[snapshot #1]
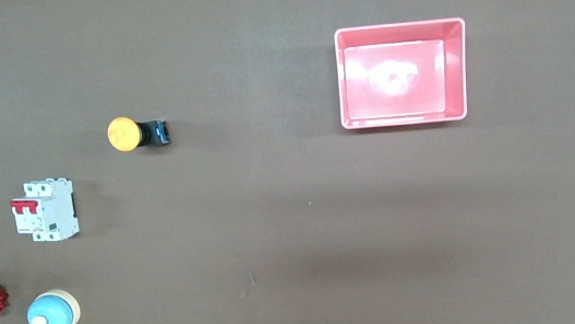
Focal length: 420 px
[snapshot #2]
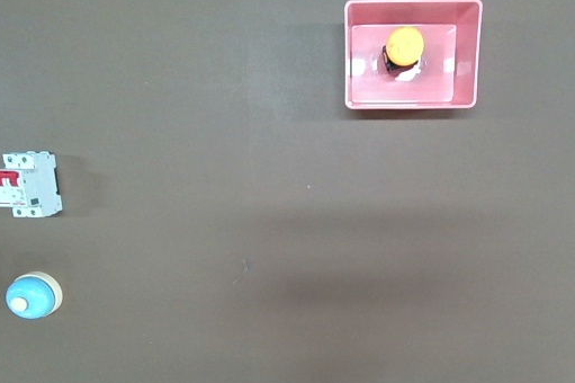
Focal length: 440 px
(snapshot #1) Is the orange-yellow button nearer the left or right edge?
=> left
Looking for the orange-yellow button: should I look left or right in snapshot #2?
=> right
